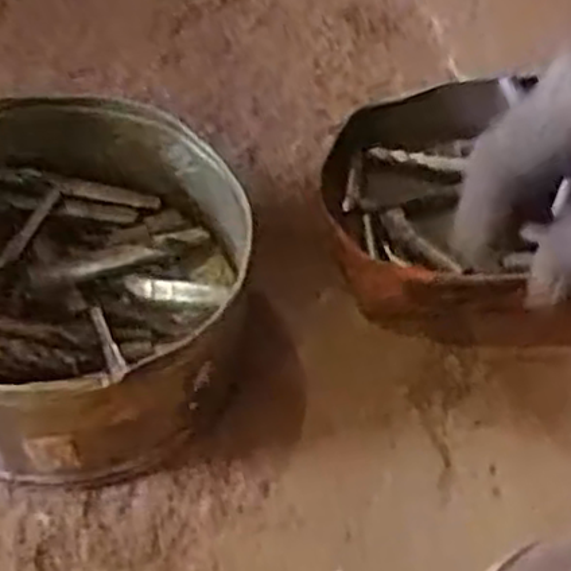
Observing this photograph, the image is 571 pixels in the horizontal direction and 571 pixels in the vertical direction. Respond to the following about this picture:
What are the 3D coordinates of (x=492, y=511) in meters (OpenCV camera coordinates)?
(0.101, 0.110, 0.465)

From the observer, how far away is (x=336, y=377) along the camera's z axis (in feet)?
1.664

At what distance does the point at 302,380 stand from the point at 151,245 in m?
0.111

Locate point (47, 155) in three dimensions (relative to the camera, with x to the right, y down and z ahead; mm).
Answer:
(-130, -71, 518)

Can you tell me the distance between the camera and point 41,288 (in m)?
0.491

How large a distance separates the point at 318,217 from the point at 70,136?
0.519ft

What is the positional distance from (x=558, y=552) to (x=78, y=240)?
286 mm

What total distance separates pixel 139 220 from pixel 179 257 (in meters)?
0.034

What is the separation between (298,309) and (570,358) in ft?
0.497

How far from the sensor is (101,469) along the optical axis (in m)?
0.457

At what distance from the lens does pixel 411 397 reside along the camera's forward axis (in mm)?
506

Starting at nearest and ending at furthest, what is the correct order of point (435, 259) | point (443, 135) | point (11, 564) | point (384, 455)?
point (11, 564) < point (384, 455) < point (435, 259) < point (443, 135)

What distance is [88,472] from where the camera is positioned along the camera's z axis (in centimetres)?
45.5

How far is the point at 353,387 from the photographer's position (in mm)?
505

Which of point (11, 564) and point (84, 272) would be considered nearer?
point (11, 564)

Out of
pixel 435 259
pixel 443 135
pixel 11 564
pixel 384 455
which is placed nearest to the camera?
pixel 11 564

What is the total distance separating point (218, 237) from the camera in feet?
1.757

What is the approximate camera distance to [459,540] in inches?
17.97

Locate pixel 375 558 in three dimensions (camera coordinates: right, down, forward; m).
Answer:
(0.042, 0.129, 0.452)

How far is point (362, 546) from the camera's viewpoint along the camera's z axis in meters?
0.455

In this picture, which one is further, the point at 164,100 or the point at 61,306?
the point at 164,100

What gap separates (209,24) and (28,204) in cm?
22.3

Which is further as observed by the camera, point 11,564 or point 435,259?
point 435,259
